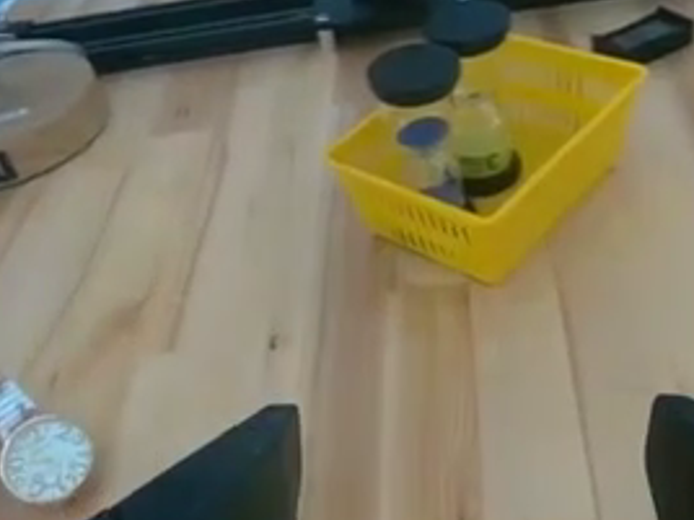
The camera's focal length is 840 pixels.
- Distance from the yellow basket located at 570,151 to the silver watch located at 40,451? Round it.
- They're about 29 centimeters apart.
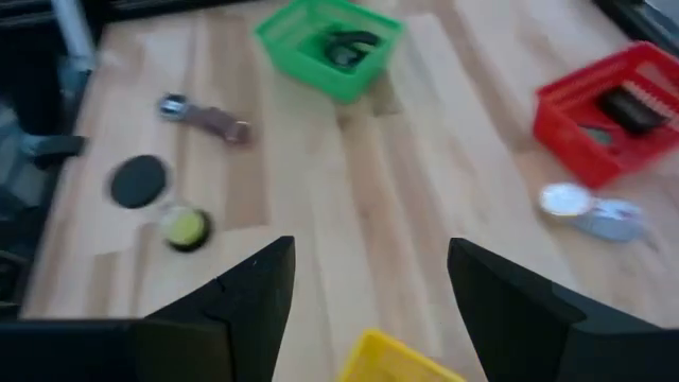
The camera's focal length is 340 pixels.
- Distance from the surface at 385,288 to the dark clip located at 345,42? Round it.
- They're about 30 centimeters apart.
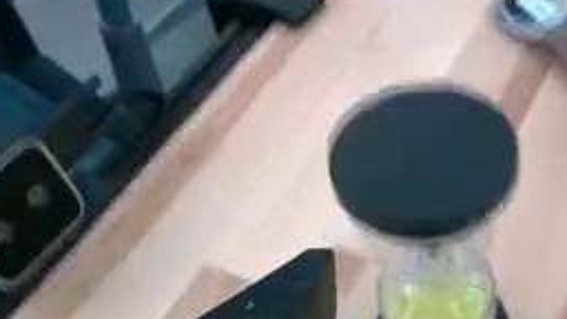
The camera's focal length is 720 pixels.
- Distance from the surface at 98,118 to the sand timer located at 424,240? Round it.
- They're about 20 centimeters apart.
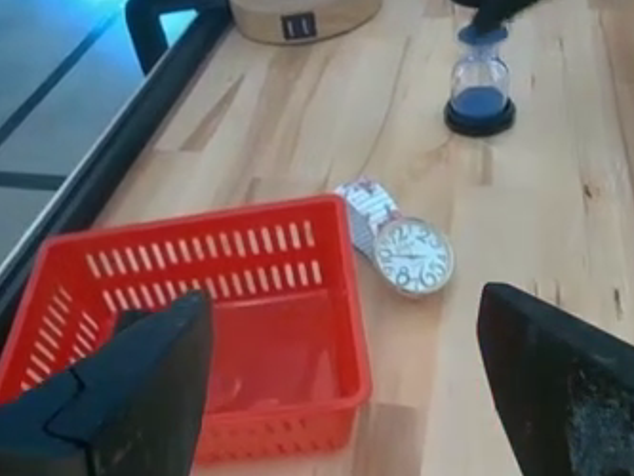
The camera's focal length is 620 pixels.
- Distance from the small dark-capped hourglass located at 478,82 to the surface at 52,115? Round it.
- They're about 212 centimeters apart.
